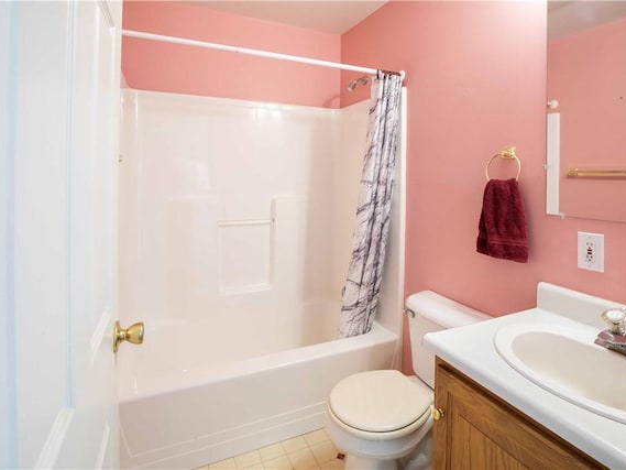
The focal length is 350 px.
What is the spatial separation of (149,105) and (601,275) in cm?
232

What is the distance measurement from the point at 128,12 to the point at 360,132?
5.20 ft

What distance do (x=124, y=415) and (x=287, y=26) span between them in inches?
98.5

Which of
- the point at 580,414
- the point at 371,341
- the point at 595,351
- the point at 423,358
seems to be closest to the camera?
the point at 580,414

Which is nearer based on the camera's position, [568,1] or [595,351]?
[595,351]

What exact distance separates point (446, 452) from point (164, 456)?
4.06 feet

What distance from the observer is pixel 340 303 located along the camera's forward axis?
8.49 feet

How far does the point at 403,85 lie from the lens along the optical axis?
76.6 inches

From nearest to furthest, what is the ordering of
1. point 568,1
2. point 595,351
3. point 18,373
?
point 18,373 → point 595,351 → point 568,1

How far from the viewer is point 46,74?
388 millimetres

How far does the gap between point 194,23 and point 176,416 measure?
7.42ft

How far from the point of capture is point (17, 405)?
33cm

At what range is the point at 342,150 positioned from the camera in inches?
101

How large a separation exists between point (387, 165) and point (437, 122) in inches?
13.1

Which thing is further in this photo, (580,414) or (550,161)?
(550,161)

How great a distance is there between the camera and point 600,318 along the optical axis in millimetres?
1070

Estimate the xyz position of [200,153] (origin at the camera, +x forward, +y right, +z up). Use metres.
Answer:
(2.25, -0.72, 0.52)

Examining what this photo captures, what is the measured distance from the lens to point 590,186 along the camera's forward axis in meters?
1.12

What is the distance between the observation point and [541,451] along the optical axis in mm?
715

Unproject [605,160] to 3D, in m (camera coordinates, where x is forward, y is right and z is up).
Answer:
(1.07, 0.90, 0.23)

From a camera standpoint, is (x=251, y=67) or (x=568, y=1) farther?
(x=251, y=67)

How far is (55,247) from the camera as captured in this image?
44cm

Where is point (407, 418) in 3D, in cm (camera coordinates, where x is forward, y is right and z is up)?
(129, 35, -68)
